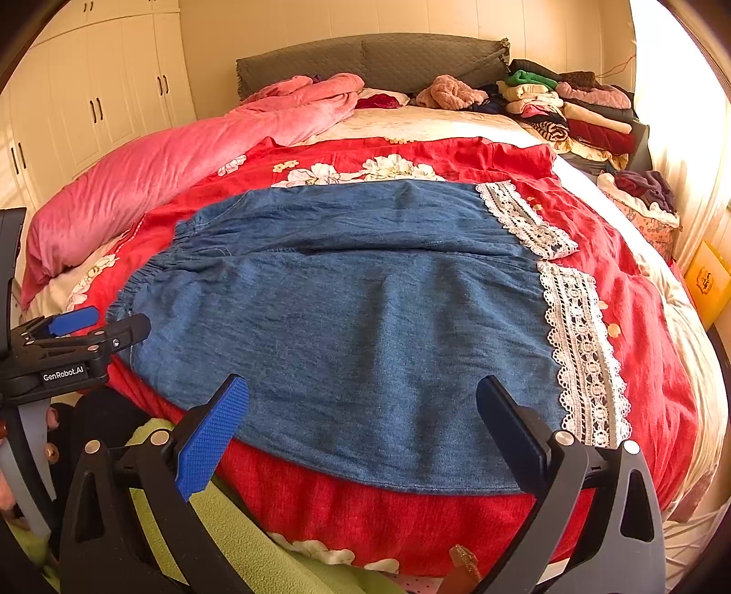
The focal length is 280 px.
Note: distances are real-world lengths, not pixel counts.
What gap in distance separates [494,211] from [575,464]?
36.7cm

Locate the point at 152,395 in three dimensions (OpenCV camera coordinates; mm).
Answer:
(-191, 86, 191)

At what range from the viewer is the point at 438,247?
26.0 centimetres

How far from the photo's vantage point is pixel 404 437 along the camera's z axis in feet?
0.511

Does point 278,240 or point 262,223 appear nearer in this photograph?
point 278,240

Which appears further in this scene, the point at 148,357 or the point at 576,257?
the point at 576,257

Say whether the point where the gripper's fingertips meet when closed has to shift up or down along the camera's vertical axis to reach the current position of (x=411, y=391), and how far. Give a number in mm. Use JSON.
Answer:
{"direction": "down", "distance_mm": 23}

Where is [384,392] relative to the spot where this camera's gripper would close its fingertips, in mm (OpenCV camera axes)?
(13, 23, 45)

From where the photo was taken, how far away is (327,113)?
94.0cm

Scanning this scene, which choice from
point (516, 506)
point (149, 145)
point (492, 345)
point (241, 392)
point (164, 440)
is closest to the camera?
point (164, 440)

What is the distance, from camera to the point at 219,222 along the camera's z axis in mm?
345

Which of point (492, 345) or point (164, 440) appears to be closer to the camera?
point (164, 440)

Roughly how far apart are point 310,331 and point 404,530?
0.529 feet

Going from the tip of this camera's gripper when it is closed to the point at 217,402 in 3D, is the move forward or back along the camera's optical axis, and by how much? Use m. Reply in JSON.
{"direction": "back", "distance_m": 0.046}

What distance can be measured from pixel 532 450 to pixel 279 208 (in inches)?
13.78

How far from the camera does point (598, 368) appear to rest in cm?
15.5

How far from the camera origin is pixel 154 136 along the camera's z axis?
47.3 cm

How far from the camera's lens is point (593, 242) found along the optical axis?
255mm

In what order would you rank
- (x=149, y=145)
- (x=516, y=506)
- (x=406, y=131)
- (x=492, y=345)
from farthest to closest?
(x=406, y=131) > (x=149, y=145) > (x=492, y=345) > (x=516, y=506)

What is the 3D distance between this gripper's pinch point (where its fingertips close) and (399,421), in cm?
5.5

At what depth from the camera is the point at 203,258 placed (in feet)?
0.929

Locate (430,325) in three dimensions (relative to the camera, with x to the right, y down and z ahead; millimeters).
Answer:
(52, 19, 210)

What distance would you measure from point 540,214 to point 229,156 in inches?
27.88

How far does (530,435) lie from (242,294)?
0.804ft

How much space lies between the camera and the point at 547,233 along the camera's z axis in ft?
0.883

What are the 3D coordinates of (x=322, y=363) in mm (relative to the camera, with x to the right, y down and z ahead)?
(-28, 45, 195)

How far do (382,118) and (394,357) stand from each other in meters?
1.237
